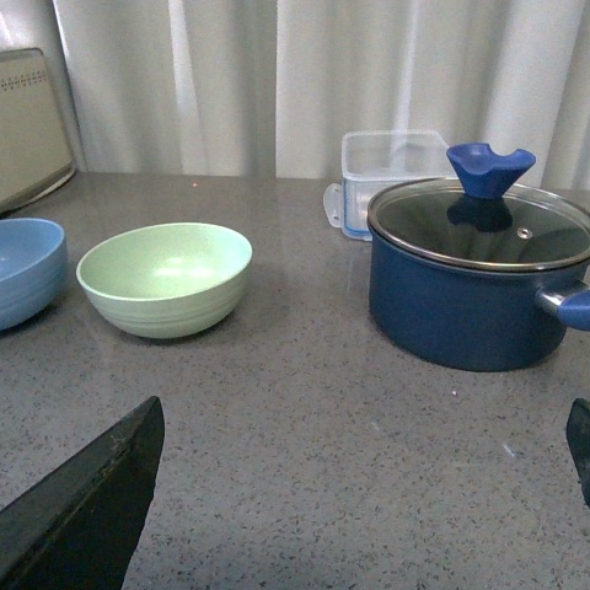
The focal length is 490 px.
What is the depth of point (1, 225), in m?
0.45
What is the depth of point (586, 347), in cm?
37.6
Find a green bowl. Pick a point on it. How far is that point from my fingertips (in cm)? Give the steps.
Where the fingertips would meet: at (354, 410), depth ~ 10.0 cm
Green bowl: at (170, 279), depth ~ 44.1 cm
Ahead = object depth - fingertip depth = 44.1 - 10.0 = 34.1 cm
Right of the fingertips ~ -14.0 cm
Down from the fingertips ~ -4.2 cm
Straight-line distance = sqrt(ahead**2 + right**2 + down**2) = sqrt(34.1**2 + (-14.0)**2 + (-4.2)**2) = 37.1 cm
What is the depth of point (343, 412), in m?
0.32
